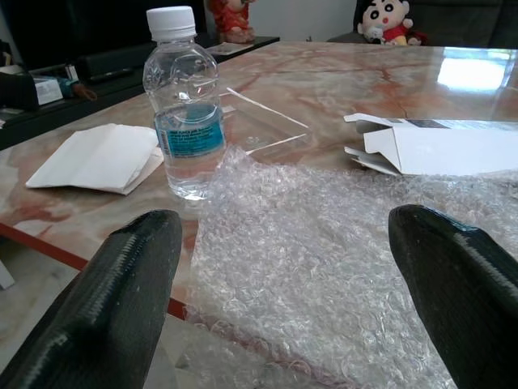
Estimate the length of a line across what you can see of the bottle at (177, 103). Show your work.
Physical size: about 4.8 cm
Opposite edges: (153, 106), (220, 100)
Apparent size = sqrt((220 - 153)^2 + (106 - 100)^2) = 67 px
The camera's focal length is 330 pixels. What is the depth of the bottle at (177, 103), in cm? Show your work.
Distance from the camera = focal length * physical size / apparent size = 330 * 4.8 / 67 = 23.6 cm
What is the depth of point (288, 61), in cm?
69.2
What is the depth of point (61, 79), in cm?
102.2
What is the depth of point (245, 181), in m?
0.249
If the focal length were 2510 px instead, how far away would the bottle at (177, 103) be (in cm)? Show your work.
Distance from the camera = focal length * physical size / apparent size = 2510 * 4.8 / 67 = 179.8 cm
